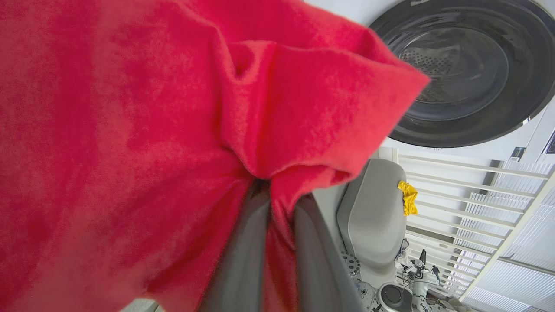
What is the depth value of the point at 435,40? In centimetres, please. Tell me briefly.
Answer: Its depth is about 49.2 centimetres.
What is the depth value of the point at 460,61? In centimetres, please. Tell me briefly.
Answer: Its depth is about 50.0 centimetres.
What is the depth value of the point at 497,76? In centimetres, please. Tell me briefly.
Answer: Its depth is about 47.5 centimetres.
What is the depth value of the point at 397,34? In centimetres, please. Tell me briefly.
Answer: Its depth is about 49.9 centimetres.
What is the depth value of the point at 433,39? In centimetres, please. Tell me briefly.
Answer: Its depth is about 49.1 centimetres.
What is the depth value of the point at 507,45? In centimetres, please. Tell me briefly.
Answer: Its depth is about 42.8 centimetres.
